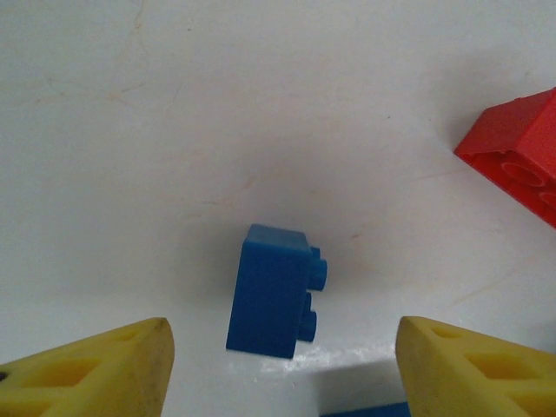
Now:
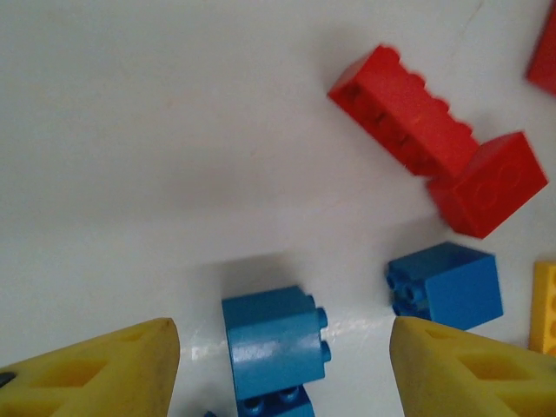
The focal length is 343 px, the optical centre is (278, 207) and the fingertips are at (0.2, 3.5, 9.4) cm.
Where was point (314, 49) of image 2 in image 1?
[437, 92]
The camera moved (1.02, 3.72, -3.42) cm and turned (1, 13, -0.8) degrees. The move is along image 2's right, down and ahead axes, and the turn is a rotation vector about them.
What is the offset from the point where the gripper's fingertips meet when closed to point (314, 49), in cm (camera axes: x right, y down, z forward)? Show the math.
Match in image 1: (437, 92)
Lens distortion: small
Without the rotation = (437, 92) rotated by (-1, -13, 0.8) degrees = (351, 108)
Disparity in y = 108 - 49 = 59 px
Pixels from centre = 108 - 207 = -99 px
Depth = (focal length · move down - pixels from centre · move ahead) / disparity = (343 · 3.72 - (-99) · (-3.42)) / 59 = (1275.96 - 338.58) / 59 = 937.38 / 59 = 15.9 cm
Right of the camera = (x - centre x) · depth / focal length = (314 - 278) · 15.9 / 343 = 1.7 cm
Down from the camera = (y - centre y) · depth / focal length = (49 - 207) · 15.9 / 343 = -7.3 cm
From the fingertips = (right, down, depth) - fingertips = (1.7, -7.3, 15.9) - (0.2, 3.5, 9.4) = (1.5, -10.8, 6.5) cm
Between the fingers? no
